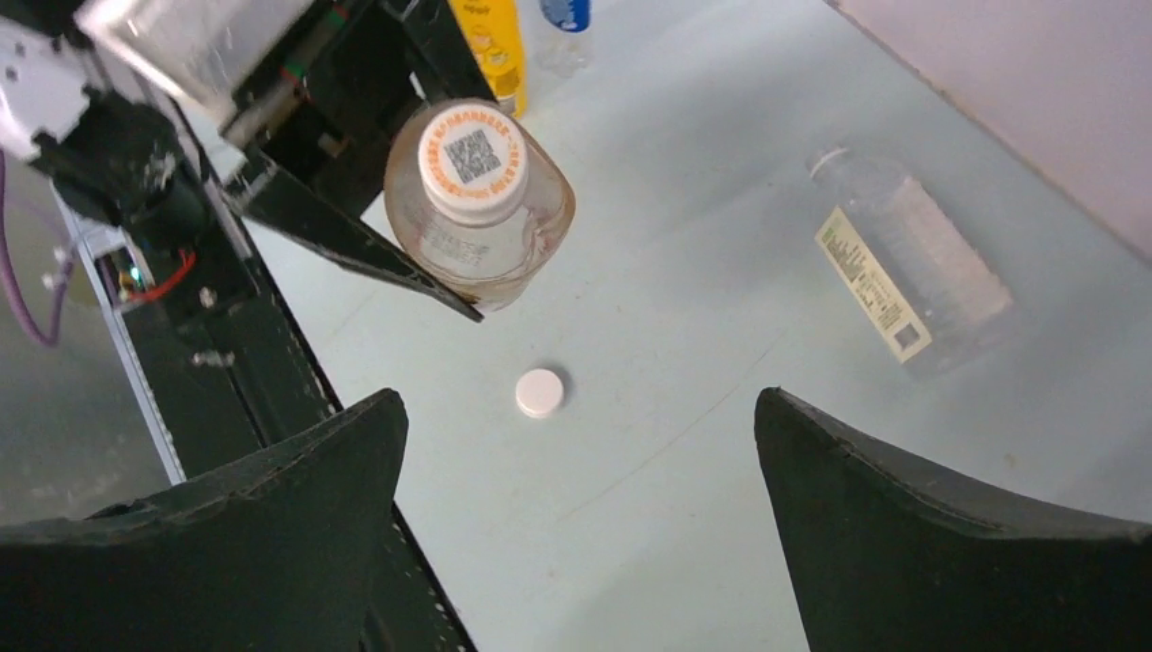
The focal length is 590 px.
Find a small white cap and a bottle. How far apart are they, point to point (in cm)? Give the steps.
Small white cap: pixel (541, 386), depth ≈ 48.2 cm
Bottle: pixel (477, 190), depth ≈ 15.3 cm
Gap in the image plane ≈ 8.5 cm
Depth gap = 48.2 - 15.3 = 32.9 cm
Distance = √(gap in the image plane² + depth gap²) = √(8.5² + 32.9²) = 34.0 cm
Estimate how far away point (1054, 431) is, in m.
0.492
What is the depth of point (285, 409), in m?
0.474
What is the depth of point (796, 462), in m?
0.117
